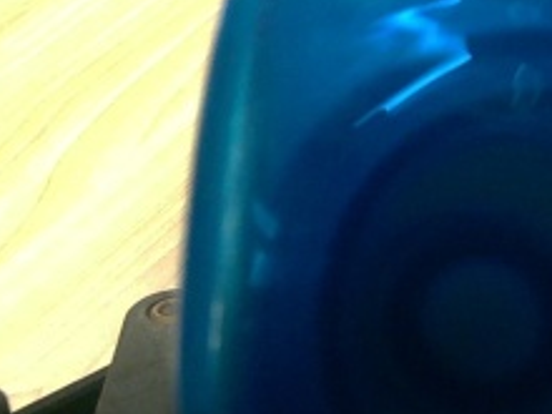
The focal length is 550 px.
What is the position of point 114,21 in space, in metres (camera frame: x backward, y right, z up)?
(-0.241, -0.068, 0.079)

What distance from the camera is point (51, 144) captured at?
0.749 feet

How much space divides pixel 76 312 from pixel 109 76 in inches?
3.75

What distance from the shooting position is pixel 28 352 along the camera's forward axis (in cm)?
20.5

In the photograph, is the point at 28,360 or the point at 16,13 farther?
the point at 16,13

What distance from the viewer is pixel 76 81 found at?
0.235 m

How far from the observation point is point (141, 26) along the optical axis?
9.36 inches

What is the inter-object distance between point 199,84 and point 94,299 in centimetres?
9.2

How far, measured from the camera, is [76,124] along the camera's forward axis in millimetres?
229

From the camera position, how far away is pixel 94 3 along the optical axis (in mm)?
246

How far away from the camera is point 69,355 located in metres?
0.202

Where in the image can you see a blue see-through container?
[520, 254]

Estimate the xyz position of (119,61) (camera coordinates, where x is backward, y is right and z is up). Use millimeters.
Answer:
(-234, -64, 60)

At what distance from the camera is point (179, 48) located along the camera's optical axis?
23.1cm

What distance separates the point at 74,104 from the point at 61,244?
0.058 meters

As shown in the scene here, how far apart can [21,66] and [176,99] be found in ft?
0.231

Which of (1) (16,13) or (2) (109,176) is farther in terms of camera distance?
(1) (16,13)
